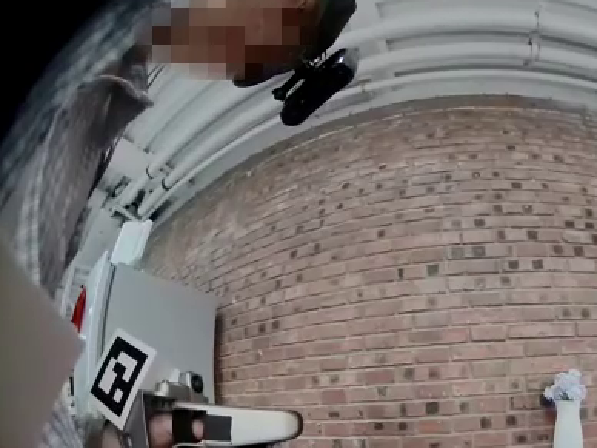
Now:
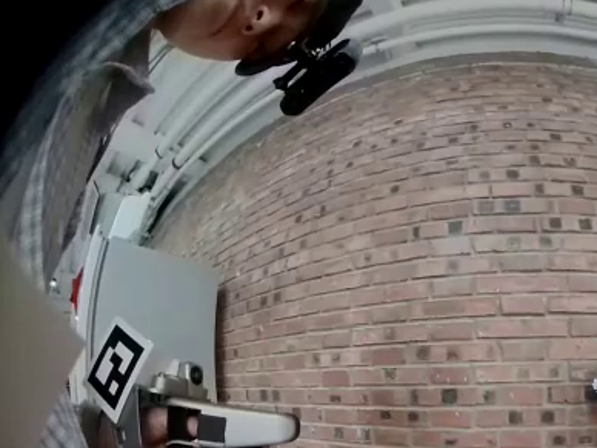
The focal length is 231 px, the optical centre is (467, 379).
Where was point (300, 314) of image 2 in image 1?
[299, 341]
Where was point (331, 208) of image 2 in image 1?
[324, 247]
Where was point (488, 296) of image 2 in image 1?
[460, 327]
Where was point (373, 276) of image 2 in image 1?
[364, 310]
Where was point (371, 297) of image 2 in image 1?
[364, 328]
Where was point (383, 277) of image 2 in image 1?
[374, 311]
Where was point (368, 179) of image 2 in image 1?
[357, 222]
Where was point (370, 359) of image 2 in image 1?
[364, 380]
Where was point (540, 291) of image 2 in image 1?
[501, 322]
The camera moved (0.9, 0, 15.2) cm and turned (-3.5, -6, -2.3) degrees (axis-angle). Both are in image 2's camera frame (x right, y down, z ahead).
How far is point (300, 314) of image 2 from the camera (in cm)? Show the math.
In image 1: (299, 341)
Lens distortion: too large to triangulate
Depth by eye ≈ 65.6 cm
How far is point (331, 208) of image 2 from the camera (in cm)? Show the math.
In image 1: (324, 247)
Lens distortion: too large to triangulate
Depth by eye ≈ 62.1 cm
